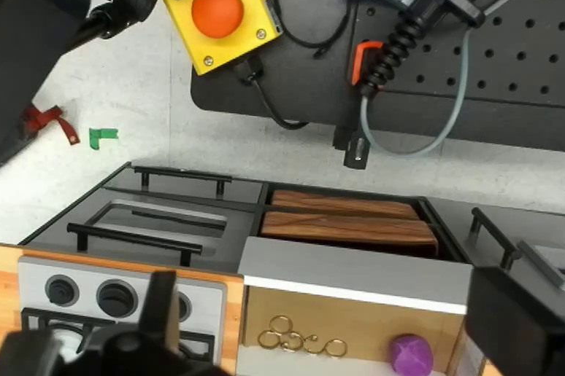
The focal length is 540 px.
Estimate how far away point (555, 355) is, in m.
0.112
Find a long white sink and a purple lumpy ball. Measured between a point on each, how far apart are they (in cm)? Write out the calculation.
Long white sink: pixel (356, 266), depth ≈ 79.8 cm
Purple lumpy ball: pixel (411, 356), depth ≈ 78.7 cm
Difference in the image plane ≈ 15.4 cm
Depth difference = 79.8 - 78.7 = 1.1 cm
Total distance = √(difference in the image plane² + depth difference²) = √(15.4² + 1.1²) = 15.4 cm
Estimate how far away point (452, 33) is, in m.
0.504
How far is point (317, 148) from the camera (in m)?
1.247
